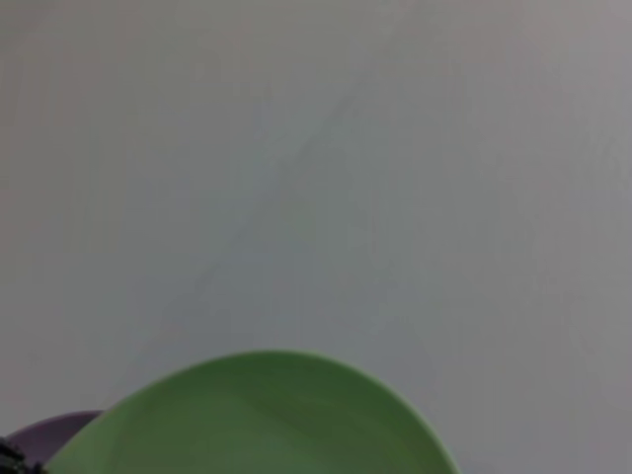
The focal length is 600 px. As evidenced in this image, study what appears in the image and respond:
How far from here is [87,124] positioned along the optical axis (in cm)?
79.0

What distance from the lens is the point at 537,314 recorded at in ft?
2.050

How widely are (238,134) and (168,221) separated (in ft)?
0.473

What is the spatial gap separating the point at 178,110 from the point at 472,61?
0.389 metres

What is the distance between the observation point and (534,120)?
73.2cm

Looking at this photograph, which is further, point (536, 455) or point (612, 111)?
point (612, 111)

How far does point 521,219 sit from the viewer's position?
67.5 cm

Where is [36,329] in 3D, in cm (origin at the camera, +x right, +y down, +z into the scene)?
(-31.6, 10.0, 66.6)

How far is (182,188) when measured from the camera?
2.410ft

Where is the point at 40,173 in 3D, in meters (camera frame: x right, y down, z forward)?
(-0.355, -0.082, 0.761)

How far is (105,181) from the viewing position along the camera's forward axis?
0.747m

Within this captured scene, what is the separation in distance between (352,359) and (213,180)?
282 millimetres

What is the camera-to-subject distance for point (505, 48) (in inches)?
30.97

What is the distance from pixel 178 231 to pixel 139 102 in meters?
0.209

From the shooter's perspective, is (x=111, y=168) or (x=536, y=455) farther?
(x=111, y=168)

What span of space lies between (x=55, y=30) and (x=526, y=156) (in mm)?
681

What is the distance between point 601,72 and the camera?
0.754 meters

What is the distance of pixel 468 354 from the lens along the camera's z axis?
2.015 ft

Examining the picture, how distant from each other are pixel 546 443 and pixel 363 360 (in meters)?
0.188

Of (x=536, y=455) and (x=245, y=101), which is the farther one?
(x=245, y=101)

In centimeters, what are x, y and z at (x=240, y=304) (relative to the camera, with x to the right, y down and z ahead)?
(-9.1, 7.3, 66.0)
